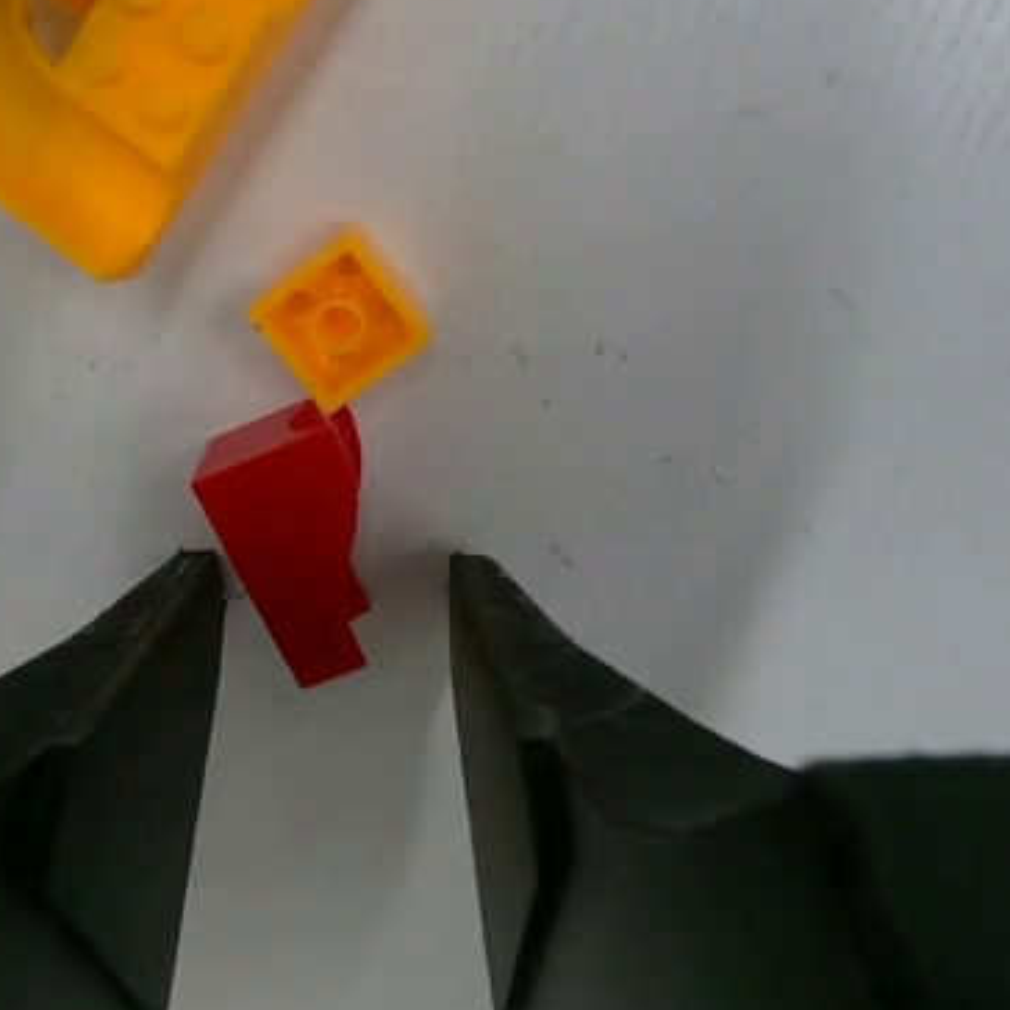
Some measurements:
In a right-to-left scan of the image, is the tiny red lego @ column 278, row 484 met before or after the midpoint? after
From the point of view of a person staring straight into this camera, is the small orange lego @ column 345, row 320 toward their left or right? right
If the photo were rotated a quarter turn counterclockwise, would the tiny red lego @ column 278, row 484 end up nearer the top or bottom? bottom
